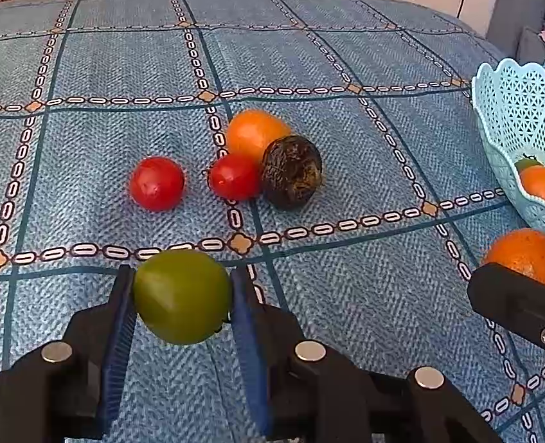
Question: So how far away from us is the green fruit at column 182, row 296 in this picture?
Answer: about 107 mm

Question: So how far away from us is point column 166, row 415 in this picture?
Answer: about 142 mm

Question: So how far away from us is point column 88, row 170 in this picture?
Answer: about 207 mm

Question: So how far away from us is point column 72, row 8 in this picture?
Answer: about 363 mm

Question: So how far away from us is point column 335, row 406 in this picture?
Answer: about 71 mm

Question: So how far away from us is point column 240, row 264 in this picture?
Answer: about 196 mm

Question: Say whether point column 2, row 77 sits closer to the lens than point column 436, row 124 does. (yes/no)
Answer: yes

